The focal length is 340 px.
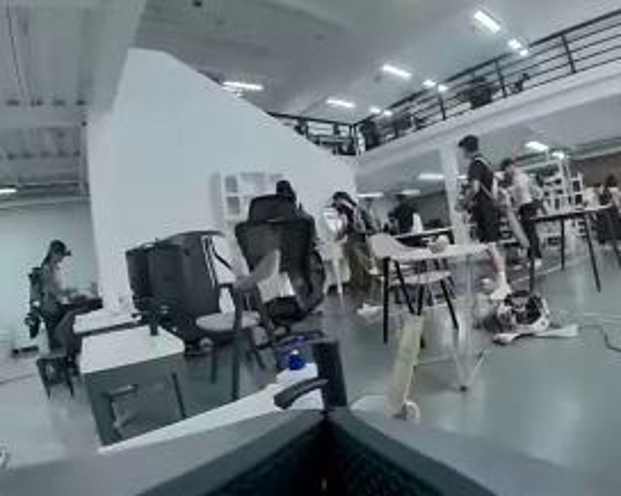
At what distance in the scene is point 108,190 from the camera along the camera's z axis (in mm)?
2928

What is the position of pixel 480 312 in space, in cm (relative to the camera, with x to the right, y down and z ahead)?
(141.7, 54.2, 267.2)

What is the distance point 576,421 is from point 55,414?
3545mm

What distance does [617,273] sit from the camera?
114.24 inches

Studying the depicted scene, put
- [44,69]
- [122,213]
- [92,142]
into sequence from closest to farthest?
1. [44,69]
2. [92,142]
3. [122,213]

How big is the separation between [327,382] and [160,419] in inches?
49.73

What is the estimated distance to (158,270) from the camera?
2.965m

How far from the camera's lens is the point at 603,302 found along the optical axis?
2.139m

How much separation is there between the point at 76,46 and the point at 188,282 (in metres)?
2.141

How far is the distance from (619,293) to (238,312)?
2.974 metres

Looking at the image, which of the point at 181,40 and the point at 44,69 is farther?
the point at 181,40

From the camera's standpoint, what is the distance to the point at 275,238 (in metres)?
2.198

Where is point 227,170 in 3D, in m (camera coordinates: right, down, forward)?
(-1.105, -1.023, 4.446)

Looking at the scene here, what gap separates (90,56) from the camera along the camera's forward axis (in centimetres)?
238.6

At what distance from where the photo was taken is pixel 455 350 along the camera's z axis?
1.993 m

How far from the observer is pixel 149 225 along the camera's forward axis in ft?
11.980

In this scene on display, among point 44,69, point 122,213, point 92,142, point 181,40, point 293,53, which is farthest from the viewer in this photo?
point 293,53

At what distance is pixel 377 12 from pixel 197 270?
22.248 feet

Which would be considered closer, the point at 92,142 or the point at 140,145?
the point at 92,142

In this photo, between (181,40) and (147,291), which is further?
(181,40)

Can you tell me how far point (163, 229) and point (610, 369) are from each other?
4064mm

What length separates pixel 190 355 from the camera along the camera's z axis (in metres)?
2.868

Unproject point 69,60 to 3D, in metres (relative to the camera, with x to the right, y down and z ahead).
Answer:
(-2.042, -1.554, 2.368)
